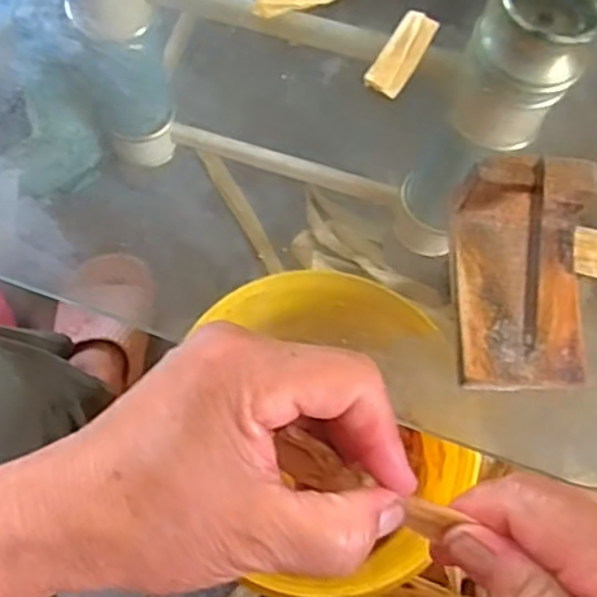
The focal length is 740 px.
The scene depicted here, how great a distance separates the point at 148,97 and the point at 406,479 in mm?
596

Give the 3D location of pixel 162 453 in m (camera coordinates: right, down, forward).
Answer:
(-0.038, 0.044, 0.210)

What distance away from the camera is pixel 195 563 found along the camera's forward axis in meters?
0.210

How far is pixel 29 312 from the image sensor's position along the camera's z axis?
2.606 ft

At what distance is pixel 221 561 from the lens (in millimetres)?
210

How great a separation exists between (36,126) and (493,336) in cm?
52.0

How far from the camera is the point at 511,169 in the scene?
372 mm

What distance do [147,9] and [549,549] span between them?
53.0 centimetres

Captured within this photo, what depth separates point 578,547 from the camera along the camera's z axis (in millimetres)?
219

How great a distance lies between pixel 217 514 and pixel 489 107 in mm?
433

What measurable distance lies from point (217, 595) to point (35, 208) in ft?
1.475

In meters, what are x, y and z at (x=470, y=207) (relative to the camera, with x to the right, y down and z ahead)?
(0.089, -0.048, 0.392)

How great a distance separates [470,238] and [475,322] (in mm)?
47

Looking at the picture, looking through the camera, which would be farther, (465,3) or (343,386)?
(465,3)

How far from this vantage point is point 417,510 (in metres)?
0.247

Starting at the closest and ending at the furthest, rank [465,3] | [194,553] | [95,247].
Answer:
1. [194,553]
2. [465,3]
3. [95,247]

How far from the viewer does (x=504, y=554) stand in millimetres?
235

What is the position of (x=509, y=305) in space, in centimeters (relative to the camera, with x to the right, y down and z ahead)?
(10.8, 0.3, 39.1)

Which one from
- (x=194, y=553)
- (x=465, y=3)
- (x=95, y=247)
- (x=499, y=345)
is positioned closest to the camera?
(x=194, y=553)

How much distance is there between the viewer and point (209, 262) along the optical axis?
2.987 ft

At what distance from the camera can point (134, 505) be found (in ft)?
0.678

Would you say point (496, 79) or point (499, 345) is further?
point (496, 79)

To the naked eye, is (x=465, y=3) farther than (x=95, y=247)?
No
